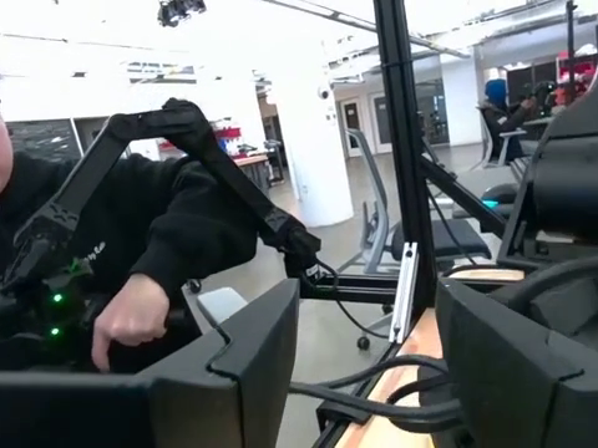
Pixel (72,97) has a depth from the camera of 501 centimeters.
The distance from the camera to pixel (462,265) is 71 centimeters.
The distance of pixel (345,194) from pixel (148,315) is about 388 centimeters.
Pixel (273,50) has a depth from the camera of 414 centimeters.
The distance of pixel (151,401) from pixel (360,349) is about 217 centimeters.
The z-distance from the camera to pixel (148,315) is 49 centimeters.
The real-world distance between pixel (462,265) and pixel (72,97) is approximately 546 centimeters.
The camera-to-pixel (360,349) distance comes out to 209 centimeters.
